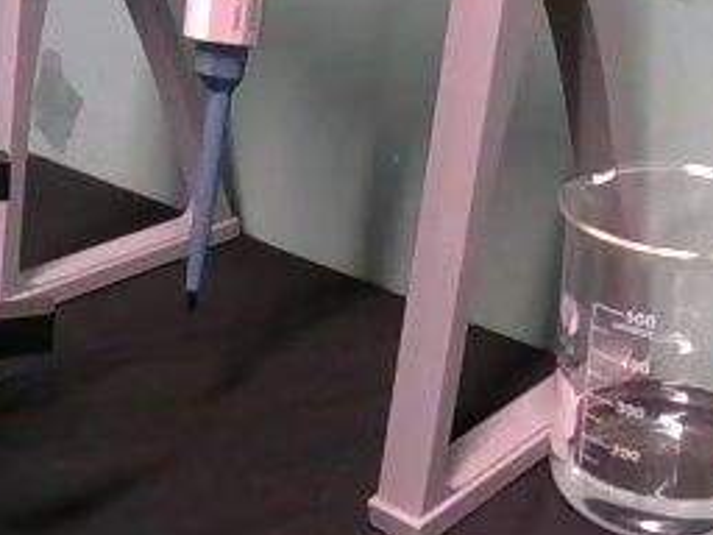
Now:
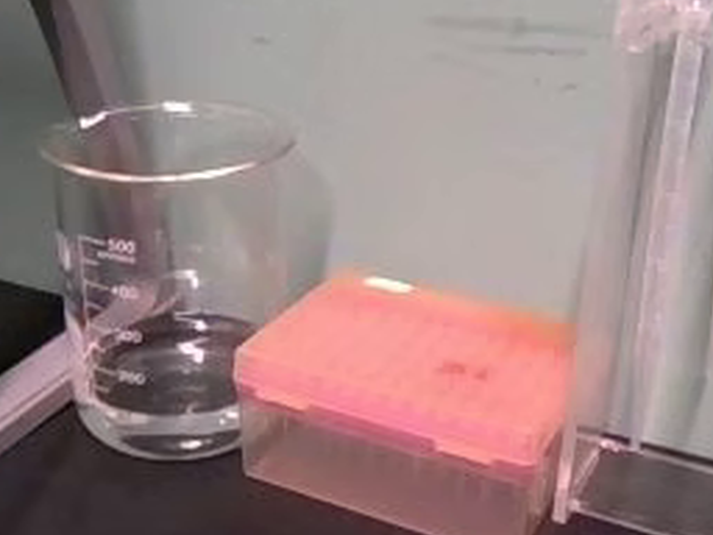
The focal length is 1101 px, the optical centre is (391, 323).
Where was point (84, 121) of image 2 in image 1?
[597, 179]
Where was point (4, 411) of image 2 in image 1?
[483, 464]
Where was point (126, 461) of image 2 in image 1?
[598, 533]
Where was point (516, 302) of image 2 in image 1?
out of view
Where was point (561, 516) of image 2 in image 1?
out of view
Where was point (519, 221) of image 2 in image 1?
out of view
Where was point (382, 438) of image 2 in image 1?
out of view
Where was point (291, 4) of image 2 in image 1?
out of view
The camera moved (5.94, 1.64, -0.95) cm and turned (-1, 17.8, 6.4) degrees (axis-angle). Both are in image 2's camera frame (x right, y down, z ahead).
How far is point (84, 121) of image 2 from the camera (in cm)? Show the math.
Match in image 1: (597, 179)
Lens distortion: small
Without the rotation = (597, 179) rotated by (1, -17.8, -6.4) degrees = (234, 158)
Disparity in x = 234 - 84 = 150 px
Pixels from centre = 234 - 391 = -157 px
Depth = (focal length * move right - pixels from centre * move ahead) / disparity = (1101 * 5.94 - (-157) * (-0.95)) / 150 = (6539.94 - 149.15) / 150 = 6390.79 / 150 = 42.6 cm
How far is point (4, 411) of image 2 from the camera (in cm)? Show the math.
Match in image 1: (483, 464)
Lens distortion: small
Without the rotation = (483, 464) rotated by (1, -17.8, -6.4) degrees = (152, 455)
Disparity in x = 152 - 4 = 148 px
Pixels from centre = 152 - 391 = -239 px
Depth = (focal length * move right - pixels from centre * move ahead) / disparity = (1101 * 5.94 - (-239) * (-0.95)) / 148 = (6539.94 - 227.05) / 148 = 6312.89 / 148 = 42.7 cm
